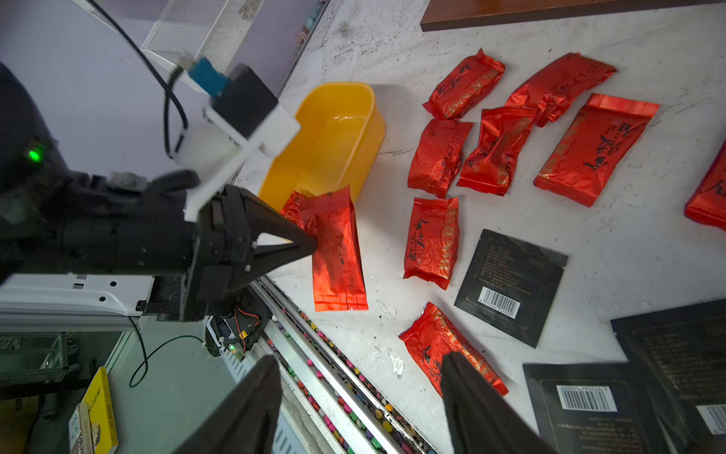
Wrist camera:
(1) Planning a pinch grasp: is the red tea bag located at (465, 87) narrower than the 10 centimetres finger gap?
Solution: yes
(2) Which one is closer up, the red tea bag located at (465, 87) or the red sachet located at (608, 125)?
Solution: the red sachet
